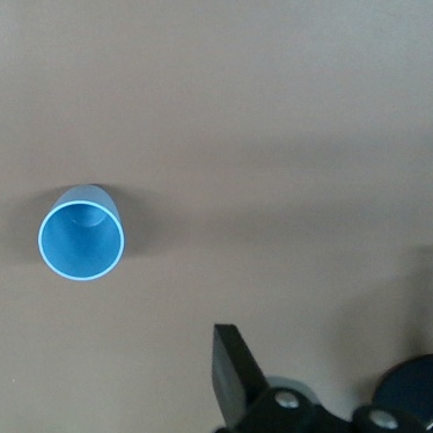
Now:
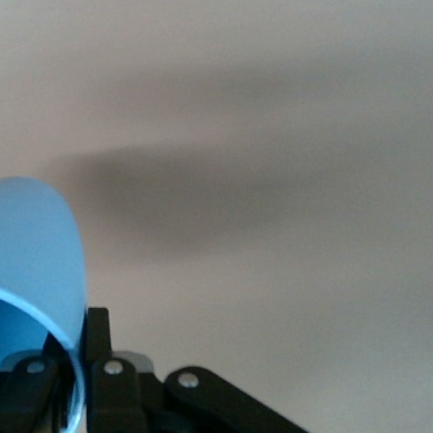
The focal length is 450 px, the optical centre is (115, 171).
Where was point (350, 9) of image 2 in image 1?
[60, 89]
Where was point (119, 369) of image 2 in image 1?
on the gripper
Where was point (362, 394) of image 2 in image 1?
[112, 359]
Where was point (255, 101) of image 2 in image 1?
[6, 142]
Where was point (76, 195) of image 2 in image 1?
out of view
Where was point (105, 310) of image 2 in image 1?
on the gripper
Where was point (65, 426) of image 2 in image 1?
moved
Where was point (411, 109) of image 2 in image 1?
[110, 152]
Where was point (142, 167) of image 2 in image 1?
out of view
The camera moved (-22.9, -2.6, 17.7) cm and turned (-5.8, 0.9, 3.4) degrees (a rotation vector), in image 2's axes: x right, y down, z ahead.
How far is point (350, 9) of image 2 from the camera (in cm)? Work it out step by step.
In image 1: (60, 89)
Lens distortion: small
Without the rotation = (60, 89) rotated by (5.8, -0.9, -3.4) degrees = (45, 44)
Disparity in x = 45 − 350 = -305 px
Pixels from centre = 45 − 115 = -70 px
Depth = (focal length × move right − pixels from centre × move ahead) / disparity = (450 × (-22.9) − (-70) × 17.7) / (-305) = (-10305 − (-1239)) / (-305) = -9066 / (-305) = 29.7 cm
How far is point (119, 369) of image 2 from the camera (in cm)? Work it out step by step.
In image 1: it moves with the camera, so can't triangulate
Depth ≈ 11.6 cm
